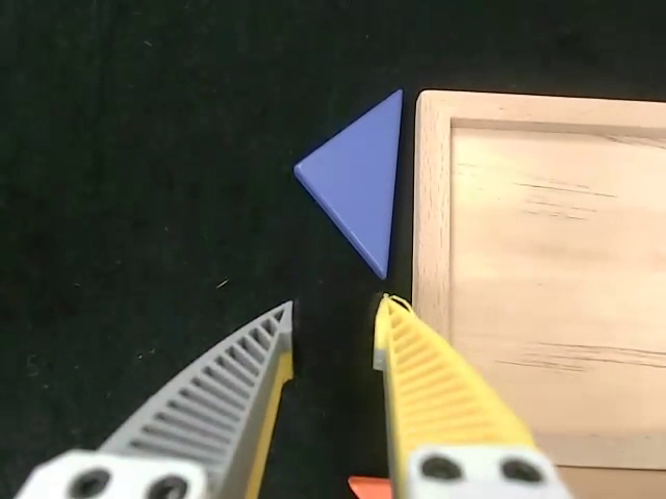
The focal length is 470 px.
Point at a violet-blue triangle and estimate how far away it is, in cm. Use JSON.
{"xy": [359, 182], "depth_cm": 15.7}
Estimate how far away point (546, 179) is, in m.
0.166
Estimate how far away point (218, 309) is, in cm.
15.4
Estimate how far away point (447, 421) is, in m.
0.090
